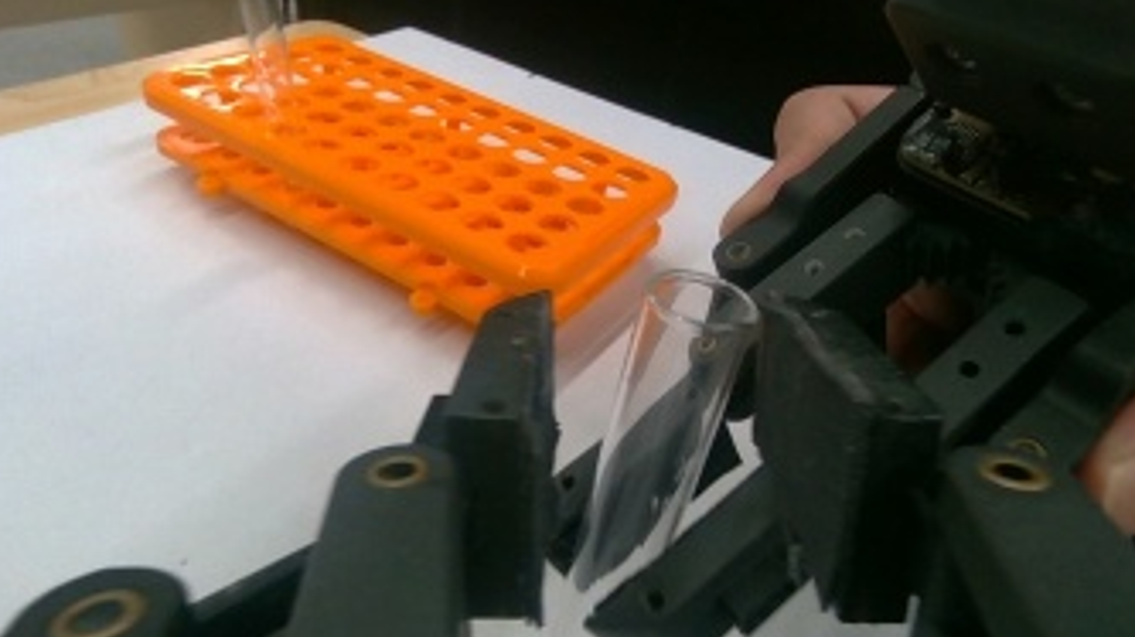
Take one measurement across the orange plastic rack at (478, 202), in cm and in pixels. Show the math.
Actual size ≈ 24.6 cm
Opposite edges: (146, 78), (620, 271)
Size in pixels = √((620 - 146)² + (271 - 78)²) = 512 px
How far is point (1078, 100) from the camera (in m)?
0.10
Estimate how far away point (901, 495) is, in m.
0.07
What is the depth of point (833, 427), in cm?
7.8
